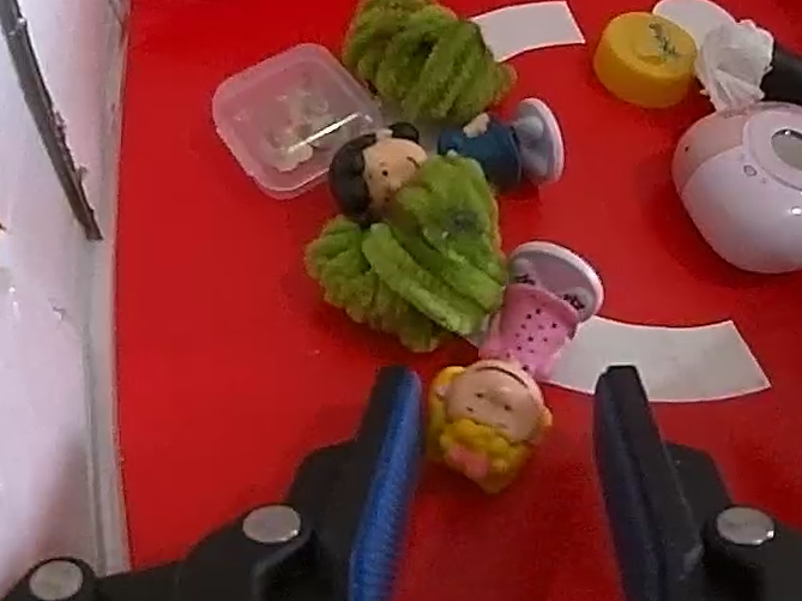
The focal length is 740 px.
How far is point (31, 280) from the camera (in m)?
0.109
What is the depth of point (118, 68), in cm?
17.9
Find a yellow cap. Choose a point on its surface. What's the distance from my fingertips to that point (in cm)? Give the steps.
Where the fingertips would meet: at (504, 393), depth ≈ 13.1 cm
Yellow cap: at (647, 54), depth ≈ 20.2 cm
Ahead = object depth - fingertip depth = 20.2 - 13.1 = 7.1 cm
Right of the fingertips ≈ 4.0 cm
Down from the fingertips ≈ -7.6 cm
Distance = sqrt(ahead^2 + right^2 + down^2) = sqrt(7.1^2 + 4.0^2 + (-7.6)^2) = 11.1 cm
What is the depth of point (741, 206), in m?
0.161
